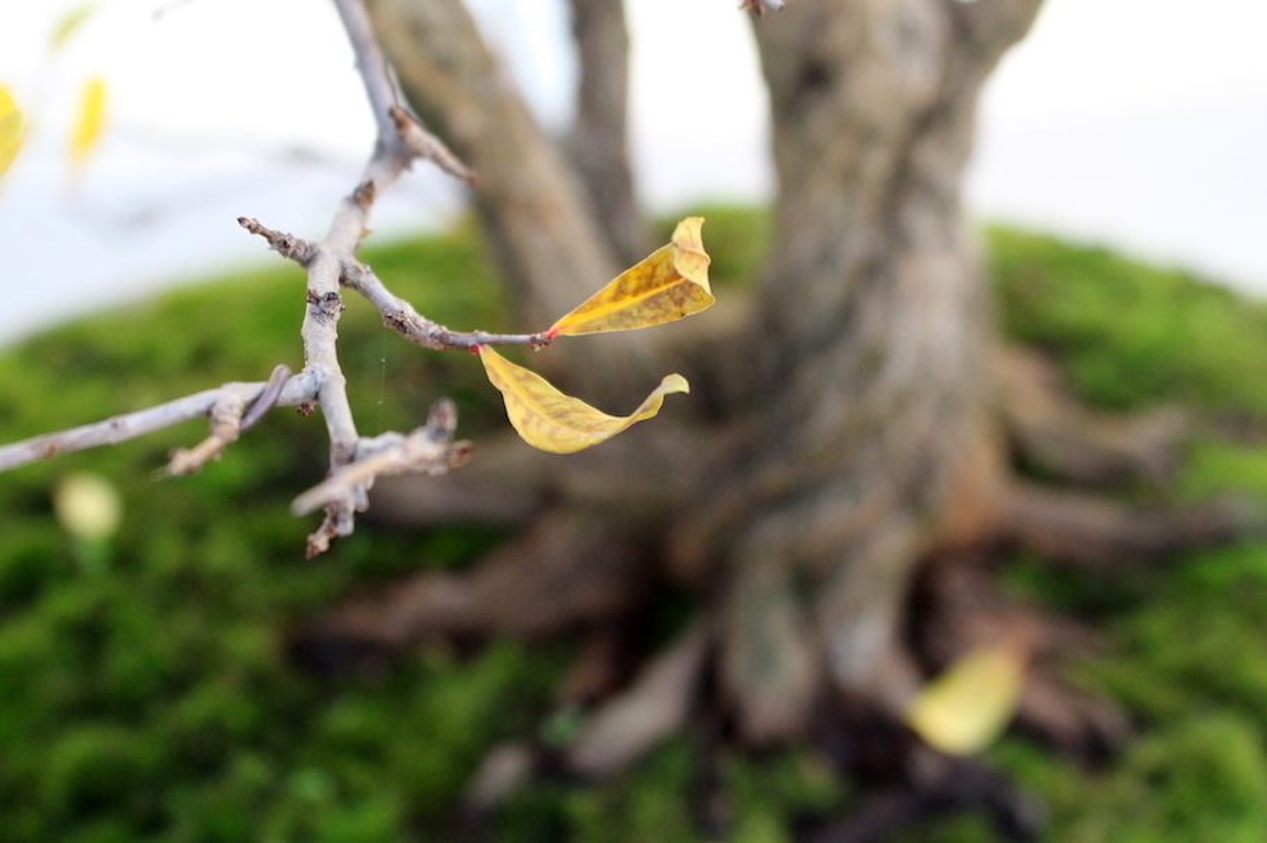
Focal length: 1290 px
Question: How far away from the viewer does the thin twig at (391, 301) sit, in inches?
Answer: approximately 5.2 inches

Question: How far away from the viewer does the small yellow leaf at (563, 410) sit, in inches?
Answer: approximately 5.3 inches

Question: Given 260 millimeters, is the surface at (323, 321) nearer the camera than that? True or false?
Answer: true

